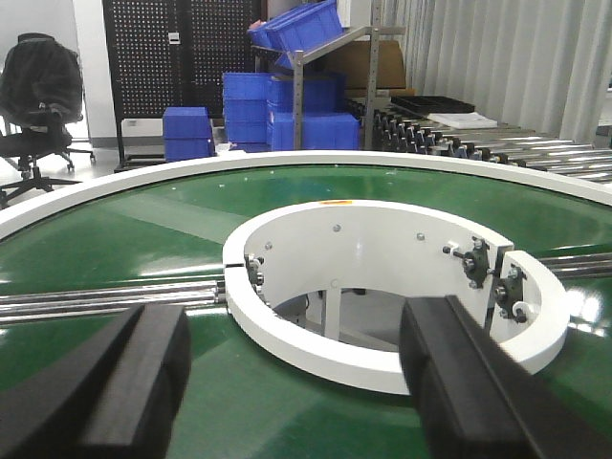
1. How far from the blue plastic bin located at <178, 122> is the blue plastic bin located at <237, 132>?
around 0.483m
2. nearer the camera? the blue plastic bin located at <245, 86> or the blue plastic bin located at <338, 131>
the blue plastic bin located at <338, 131>
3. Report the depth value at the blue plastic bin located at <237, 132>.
around 3.660m
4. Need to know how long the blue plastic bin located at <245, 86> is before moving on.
around 0.316m
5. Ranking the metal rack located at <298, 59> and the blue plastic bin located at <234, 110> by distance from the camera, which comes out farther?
the blue plastic bin
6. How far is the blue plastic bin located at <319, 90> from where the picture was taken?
around 3.224m
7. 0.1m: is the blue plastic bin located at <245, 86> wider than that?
yes
